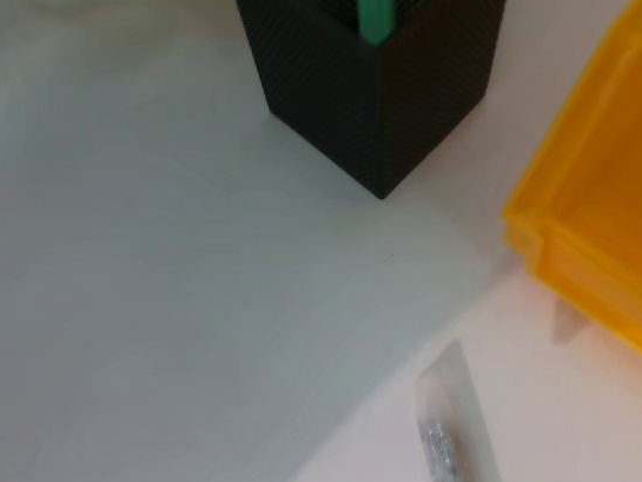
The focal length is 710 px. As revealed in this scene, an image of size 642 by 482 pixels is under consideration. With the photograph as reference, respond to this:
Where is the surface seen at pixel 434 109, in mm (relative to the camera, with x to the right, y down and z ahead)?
(44, -51, 280)

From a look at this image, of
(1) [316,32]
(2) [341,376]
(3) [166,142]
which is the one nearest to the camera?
(1) [316,32]

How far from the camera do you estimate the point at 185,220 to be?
31.5 cm

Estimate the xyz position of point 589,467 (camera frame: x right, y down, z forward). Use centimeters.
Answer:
(9.9, 8.3, 26.3)

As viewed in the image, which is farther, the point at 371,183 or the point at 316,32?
the point at 371,183

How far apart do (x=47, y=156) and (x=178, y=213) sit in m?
0.07

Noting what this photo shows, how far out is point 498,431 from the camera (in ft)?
0.89

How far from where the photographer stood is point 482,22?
259mm

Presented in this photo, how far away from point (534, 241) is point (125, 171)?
187 mm

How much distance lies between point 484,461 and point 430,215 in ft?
0.34

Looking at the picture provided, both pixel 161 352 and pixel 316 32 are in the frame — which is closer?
pixel 316 32

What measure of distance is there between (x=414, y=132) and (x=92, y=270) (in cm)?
14.9

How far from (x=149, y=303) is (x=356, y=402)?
0.10m

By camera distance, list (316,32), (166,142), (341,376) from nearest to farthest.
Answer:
(316,32) → (341,376) → (166,142)

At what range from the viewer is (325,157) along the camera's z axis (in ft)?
1.05

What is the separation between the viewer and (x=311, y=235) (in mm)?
307

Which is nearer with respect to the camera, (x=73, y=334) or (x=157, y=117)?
(x=73, y=334)

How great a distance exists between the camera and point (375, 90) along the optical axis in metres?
0.24

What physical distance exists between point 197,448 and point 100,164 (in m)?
0.14

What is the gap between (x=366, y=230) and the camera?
305 millimetres

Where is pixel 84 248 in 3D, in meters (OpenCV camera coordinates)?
(-0.104, 0.003, 0.315)

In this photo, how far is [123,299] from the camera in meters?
0.30

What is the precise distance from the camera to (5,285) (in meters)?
0.31
